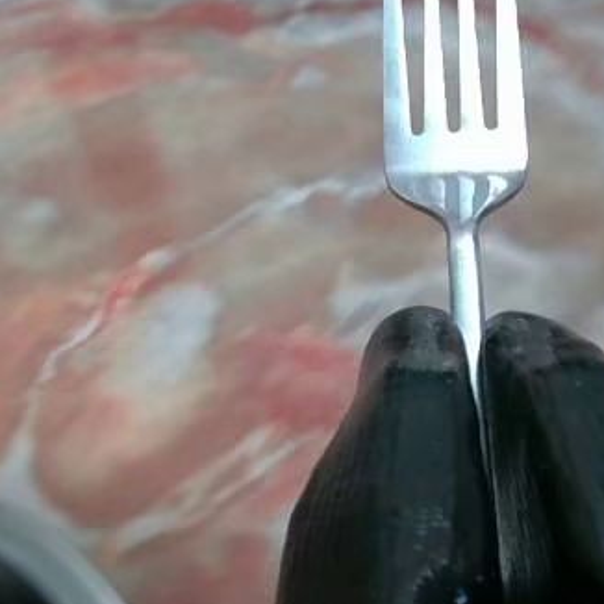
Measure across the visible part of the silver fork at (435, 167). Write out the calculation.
Real size: about 2.3 cm
Edges: (386, 167), (525, 167)
Size in pixels = 525 - 386 = 139 px
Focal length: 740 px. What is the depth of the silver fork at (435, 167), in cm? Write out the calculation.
Distance = focal length * real size / size in pixels = 740 * 2.3 / 139 = 12.2 cm
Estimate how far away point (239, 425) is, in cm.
21.4
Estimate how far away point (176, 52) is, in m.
0.38
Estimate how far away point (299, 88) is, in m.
0.36
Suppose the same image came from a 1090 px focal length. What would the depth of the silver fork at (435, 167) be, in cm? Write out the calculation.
Distance = focal length * real size / size in pixels = 1090 * 2.3 / 139 = 18.0 cm
